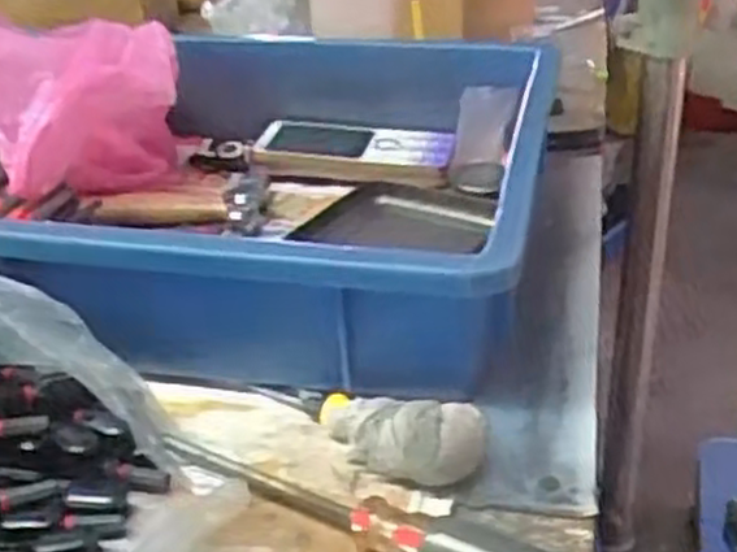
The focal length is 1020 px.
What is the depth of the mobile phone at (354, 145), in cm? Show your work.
Opposite edges: (260, 135), (454, 151)
Physical span parallel to the image plane: about 12.1 cm
Span in pixels = sqrt((454 - 260)^2 + (151 - 135)^2) = 195 px
Depth = focal length * physical span / span in pixels = 1020 * 12.1 / 195 = 63.3 cm
